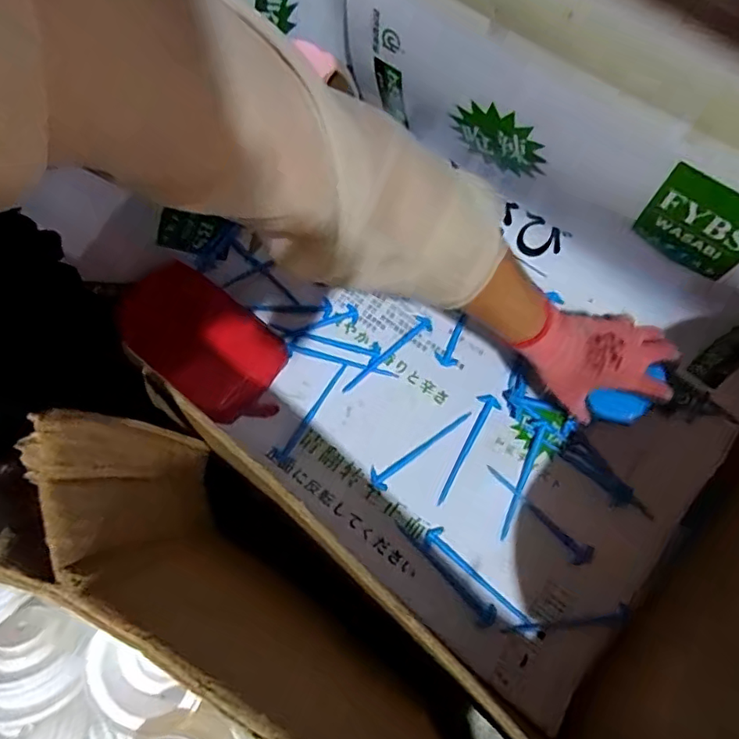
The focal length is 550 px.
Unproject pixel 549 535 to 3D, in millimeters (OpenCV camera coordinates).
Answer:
(192, 177, 593)

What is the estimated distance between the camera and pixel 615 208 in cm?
54.2

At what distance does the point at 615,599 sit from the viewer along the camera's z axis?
568 millimetres

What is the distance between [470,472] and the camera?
61.6 cm

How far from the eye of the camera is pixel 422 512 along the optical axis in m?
0.605

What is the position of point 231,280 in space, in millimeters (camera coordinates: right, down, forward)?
(-169, -110, 681)

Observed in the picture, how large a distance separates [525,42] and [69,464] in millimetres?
465

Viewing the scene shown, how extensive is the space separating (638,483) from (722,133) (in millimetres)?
353

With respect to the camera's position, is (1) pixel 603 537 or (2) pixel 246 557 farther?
(1) pixel 603 537

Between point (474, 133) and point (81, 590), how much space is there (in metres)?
0.528

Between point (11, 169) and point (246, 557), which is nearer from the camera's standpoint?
point (11, 169)

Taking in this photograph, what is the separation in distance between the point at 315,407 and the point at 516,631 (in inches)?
12.47

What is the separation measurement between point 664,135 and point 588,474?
1.125 ft

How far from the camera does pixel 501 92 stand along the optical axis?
0.514 meters

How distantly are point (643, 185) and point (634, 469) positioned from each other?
0.299m

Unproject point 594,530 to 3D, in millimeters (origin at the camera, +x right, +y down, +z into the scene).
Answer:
(238, 170, 588)

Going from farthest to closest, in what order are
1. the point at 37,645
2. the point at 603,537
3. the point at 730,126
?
the point at 603,537
the point at 730,126
the point at 37,645

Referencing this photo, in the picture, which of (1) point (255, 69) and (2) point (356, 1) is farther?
(2) point (356, 1)

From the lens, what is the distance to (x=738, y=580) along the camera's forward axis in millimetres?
554

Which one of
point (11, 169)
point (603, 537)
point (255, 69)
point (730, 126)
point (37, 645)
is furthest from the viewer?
point (603, 537)

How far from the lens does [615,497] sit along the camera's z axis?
1.965 ft

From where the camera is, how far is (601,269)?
629 mm

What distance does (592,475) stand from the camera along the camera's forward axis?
0.606 meters
